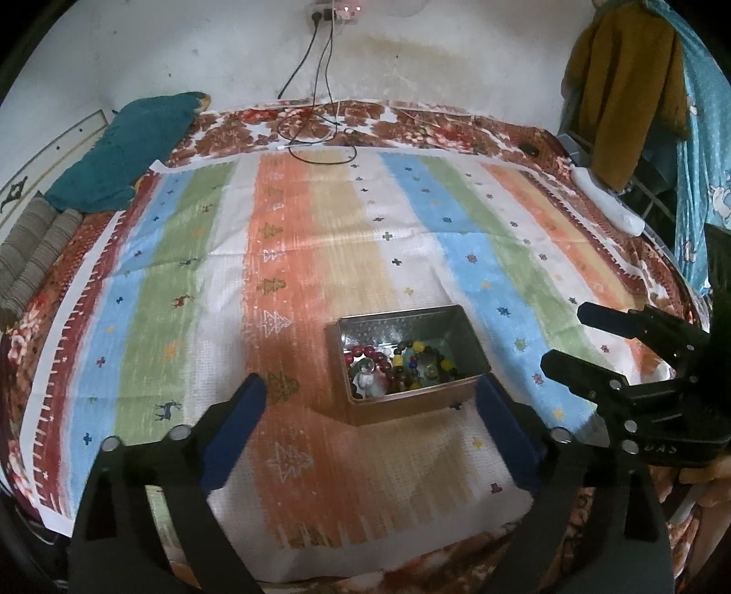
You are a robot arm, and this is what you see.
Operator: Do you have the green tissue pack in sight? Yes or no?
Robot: No
Operator: In this image, which is closer: the surface at [309, 443] or the surface at [434, 252]?
Robot: surface at [309, 443]
